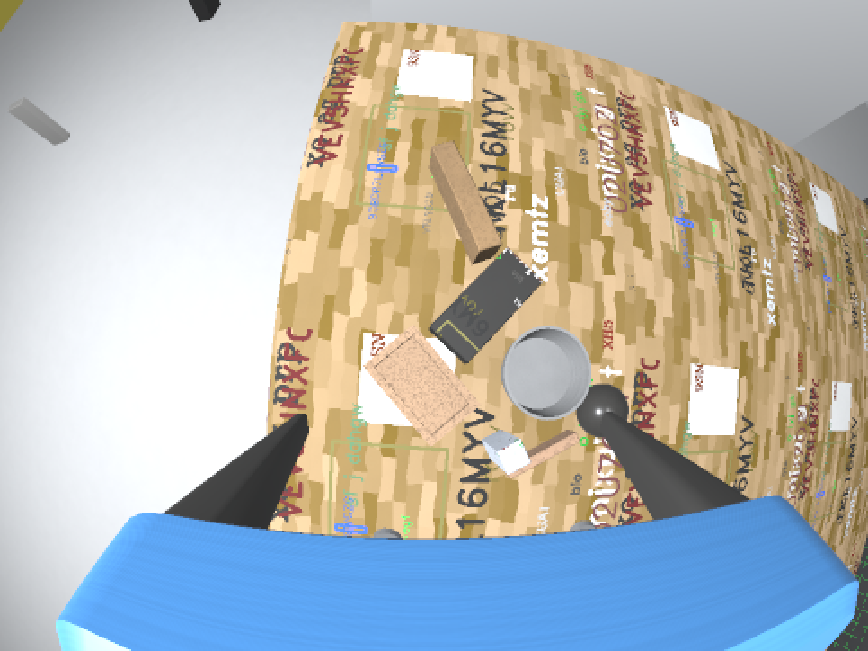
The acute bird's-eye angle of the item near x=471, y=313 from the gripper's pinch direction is 47 deg.
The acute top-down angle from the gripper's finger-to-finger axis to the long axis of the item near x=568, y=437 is 25 deg.
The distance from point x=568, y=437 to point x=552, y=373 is 50 millimeters.
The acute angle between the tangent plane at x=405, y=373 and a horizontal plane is 0 deg.
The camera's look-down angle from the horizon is 81 deg.
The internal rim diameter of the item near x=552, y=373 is 60 millimeters.
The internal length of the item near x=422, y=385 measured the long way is 61 millimeters.
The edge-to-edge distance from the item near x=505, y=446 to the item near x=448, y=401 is 22 millimeters.
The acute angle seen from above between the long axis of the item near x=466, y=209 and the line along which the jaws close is 68 deg.
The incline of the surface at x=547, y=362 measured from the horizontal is 0 deg.
